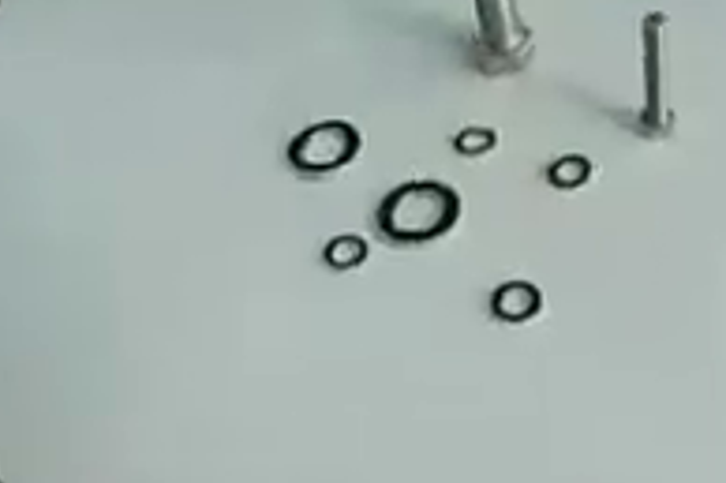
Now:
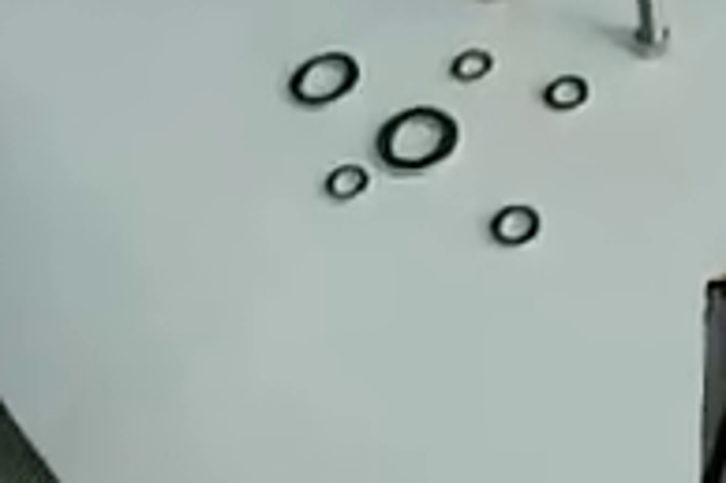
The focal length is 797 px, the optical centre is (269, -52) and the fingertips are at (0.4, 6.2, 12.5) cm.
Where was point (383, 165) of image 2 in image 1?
[383, 236]
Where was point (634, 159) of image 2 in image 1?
[638, 239]
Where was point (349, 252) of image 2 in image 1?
[344, 323]
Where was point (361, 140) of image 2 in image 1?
[361, 210]
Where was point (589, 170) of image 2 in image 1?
[592, 249]
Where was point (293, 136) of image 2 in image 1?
[291, 203]
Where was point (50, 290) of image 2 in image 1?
[35, 335]
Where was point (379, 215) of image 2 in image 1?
[377, 286]
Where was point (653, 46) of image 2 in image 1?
[658, 128]
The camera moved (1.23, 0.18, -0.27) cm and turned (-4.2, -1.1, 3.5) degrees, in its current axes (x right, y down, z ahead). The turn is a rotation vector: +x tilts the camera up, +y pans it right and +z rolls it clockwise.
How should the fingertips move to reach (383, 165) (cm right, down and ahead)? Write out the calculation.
Match in image 1: (383, 236)
Lens distortion: too large to triangulate
Depth by eye: about 32.5 cm
Right of the camera: about 4.8 cm
Down from the camera: about 9.2 cm
From the fingertips = (right, down, depth) - fingertips = (4.8, 9.2, 32.5) - (0.4, 6.2, 12.5) = (4.4, 3.0, 20.0) cm
Is that point where the fingertips would close? no
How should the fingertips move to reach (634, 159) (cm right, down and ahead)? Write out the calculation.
Match in image 1: (638, 239)
Lens distortion: too large to triangulate
Depth by eye: about 27.6 cm
Right of the camera: about 14.0 cm
Down from the camera: about 8.1 cm
From the fingertips = (right, down, depth) - fingertips = (14.0, 8.1, 27.6) - (0.4, 6.2, 12.5) = (13.6, 1.9, 15.1) cm
Is that point where the fingertips would close? no
